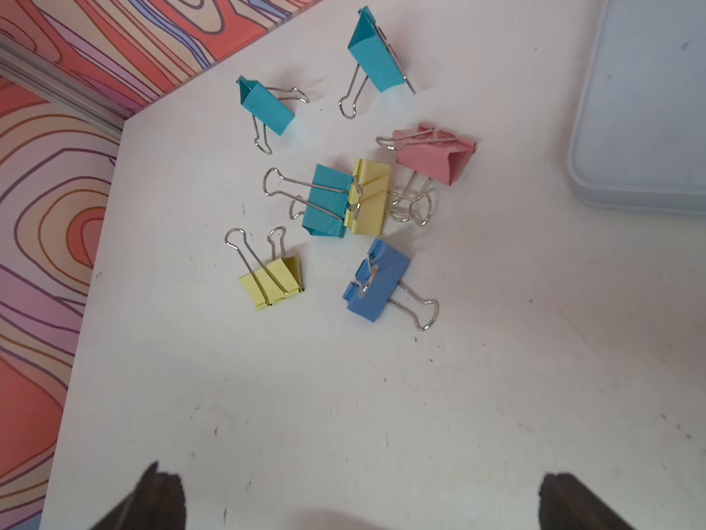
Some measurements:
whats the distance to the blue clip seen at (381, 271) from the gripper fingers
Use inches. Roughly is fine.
Measured from the fingertips, the blue clip seen at (381, 271) is 7 inches away.
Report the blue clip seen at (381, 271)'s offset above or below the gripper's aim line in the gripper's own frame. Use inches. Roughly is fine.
The up/down move of the end effector in its own frame that lines it up with the blue clip seen at (381, 271) is 1 inch down.
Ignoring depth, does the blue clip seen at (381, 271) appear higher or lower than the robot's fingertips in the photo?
The blue clip seen at (381, 271) is higher in the photo.
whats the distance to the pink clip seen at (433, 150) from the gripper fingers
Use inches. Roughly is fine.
Measured from the fingertips, the pink clip seen at (433, 150) is 9 inches away.
